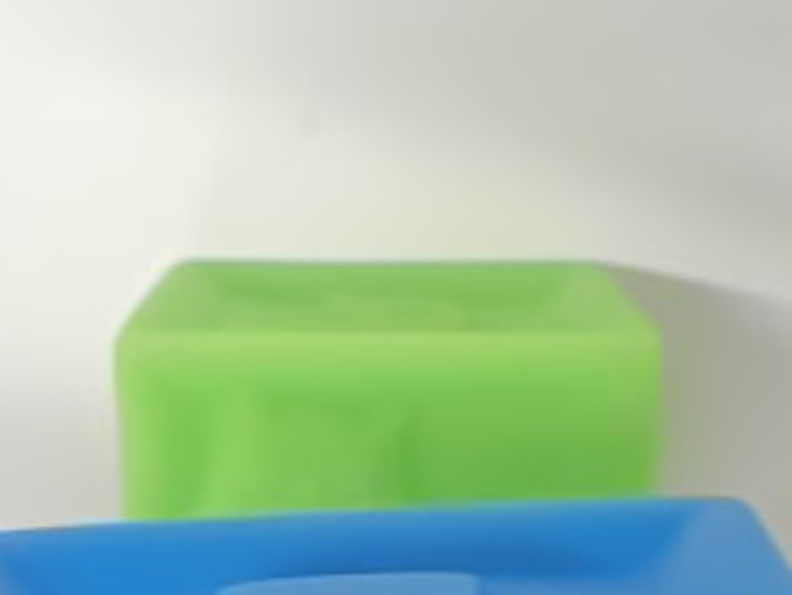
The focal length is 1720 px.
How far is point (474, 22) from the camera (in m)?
0.22
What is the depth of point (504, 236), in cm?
22.4
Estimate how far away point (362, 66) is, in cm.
21.8
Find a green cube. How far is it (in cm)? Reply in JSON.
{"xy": [277, 382], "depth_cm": 17.6}
